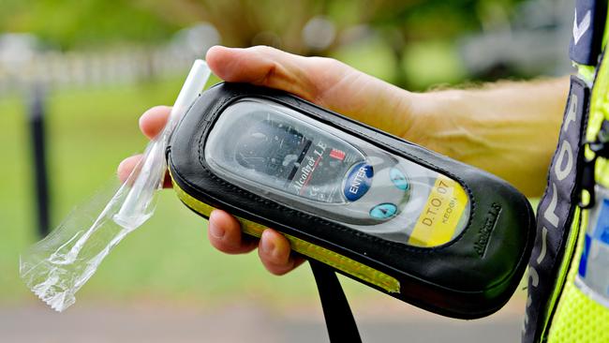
Prompt: What's the extra depth of the plastic wrapper seen at (104,216) beyond the black protective case seen at (414,268) in inches? A rough figure will do. Spell it out.
Response: Three inches

Prompt: What's the extra depth of point (392,109) beyond point (469,180) in inches? A rough figure will do. Spell it out.
Response: Six inches

Prompt: So how far away from us is the breathalyser device seen at (355,199) in this picture in inches? A rough figure will do. Spell it out.
Response: Twenty-two inches

